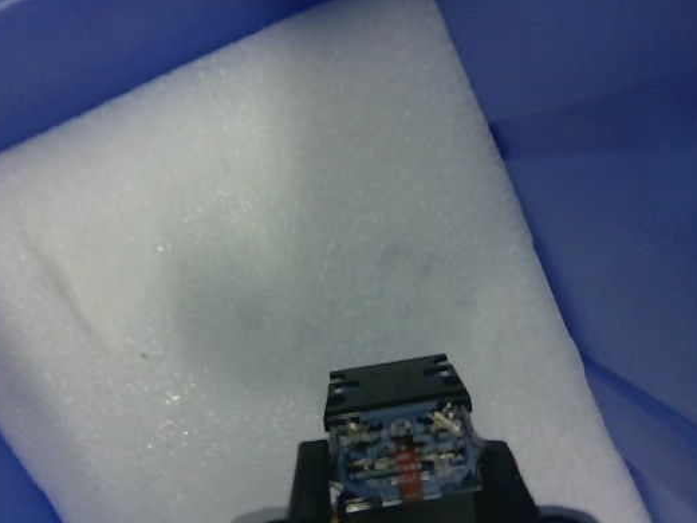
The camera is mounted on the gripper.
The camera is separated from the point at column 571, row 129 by 14.1 centimetres.
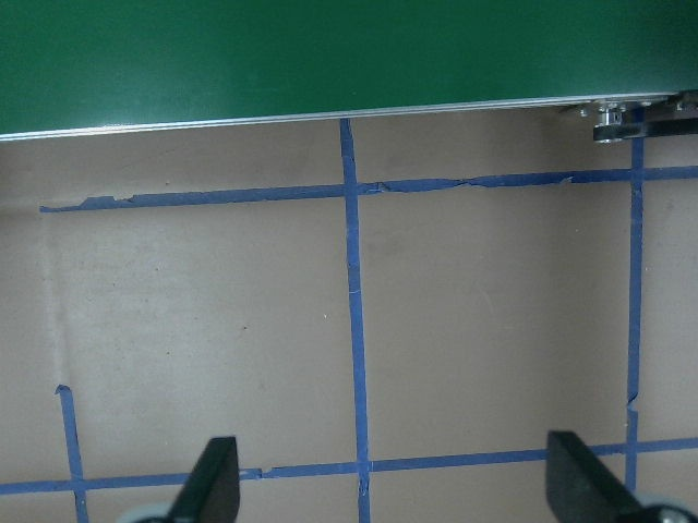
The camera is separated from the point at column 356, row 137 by 41.0 centimetres.
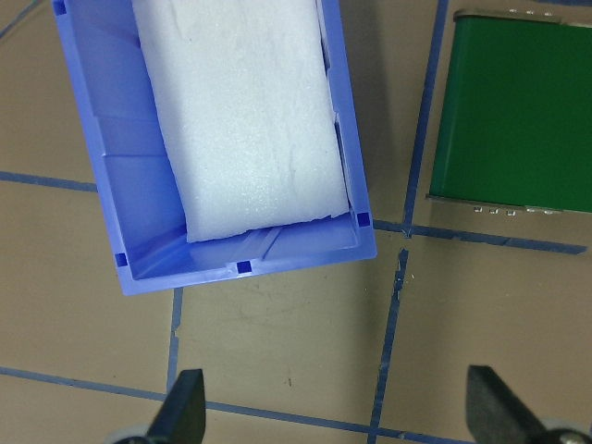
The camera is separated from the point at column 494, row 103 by 35.9 centimetres.
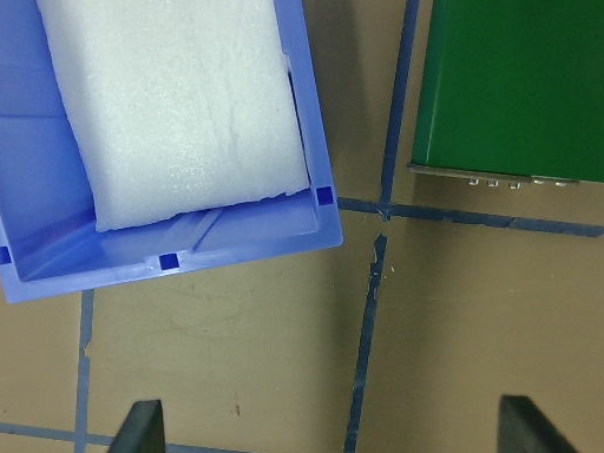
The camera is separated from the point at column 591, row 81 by 36.3 centimetres.
